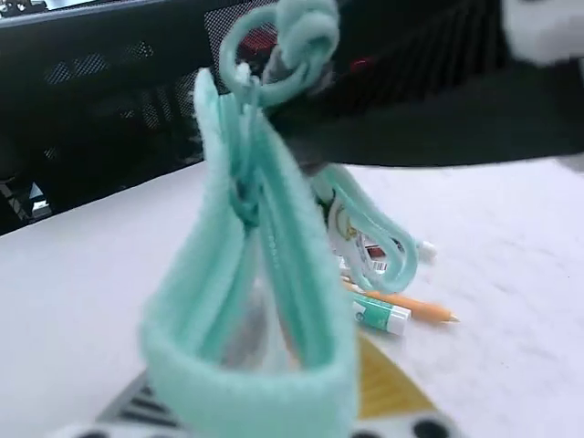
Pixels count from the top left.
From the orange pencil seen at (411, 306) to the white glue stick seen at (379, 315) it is 28 mm.
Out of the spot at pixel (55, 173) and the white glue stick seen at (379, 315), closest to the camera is the white glue stick seen at (379, 315).
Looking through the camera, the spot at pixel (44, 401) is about 287 mm away.
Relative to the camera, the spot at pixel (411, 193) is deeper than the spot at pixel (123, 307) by 60 mm.
